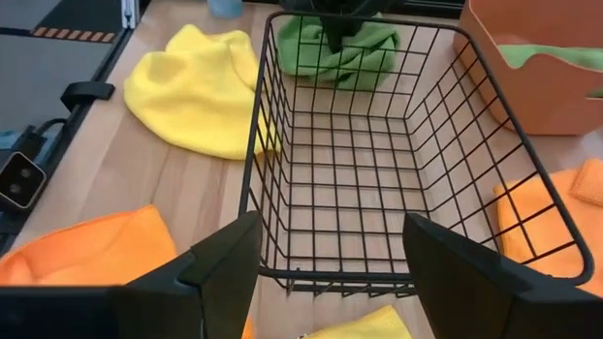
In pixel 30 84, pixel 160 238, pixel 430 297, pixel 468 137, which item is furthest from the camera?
pixel 30 84

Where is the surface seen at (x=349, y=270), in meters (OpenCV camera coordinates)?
(0.045, 0.095, 0.295)

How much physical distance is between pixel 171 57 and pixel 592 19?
1.895 ft

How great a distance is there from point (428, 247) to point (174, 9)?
590 millimetres

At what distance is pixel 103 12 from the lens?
6.165ft

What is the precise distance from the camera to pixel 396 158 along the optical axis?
14.92 inches

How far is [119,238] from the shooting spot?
0.926 feet

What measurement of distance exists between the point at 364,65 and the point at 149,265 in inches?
12.42

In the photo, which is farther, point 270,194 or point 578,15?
point 578,15

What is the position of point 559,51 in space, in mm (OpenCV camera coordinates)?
(348, -159, 415)

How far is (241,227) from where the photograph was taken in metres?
0.090

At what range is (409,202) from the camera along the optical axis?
343 millimetres

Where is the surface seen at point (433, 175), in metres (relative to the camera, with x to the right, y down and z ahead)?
(0.155, 0.007, 0.367)

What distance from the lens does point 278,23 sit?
52.7 cm

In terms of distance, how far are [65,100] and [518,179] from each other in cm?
56.6

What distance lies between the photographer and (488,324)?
0.212 ft

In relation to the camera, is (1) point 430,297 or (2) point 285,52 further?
(2) point 285,52

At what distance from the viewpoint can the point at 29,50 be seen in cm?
164.3

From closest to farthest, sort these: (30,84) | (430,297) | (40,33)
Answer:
(430,297) → (30,84) → (40,33)

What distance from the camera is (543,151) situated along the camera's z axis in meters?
0.404

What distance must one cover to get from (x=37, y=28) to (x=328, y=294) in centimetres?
226.9

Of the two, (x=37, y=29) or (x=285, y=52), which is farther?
(x=37, y=29)

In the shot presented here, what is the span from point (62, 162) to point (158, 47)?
0.727ft
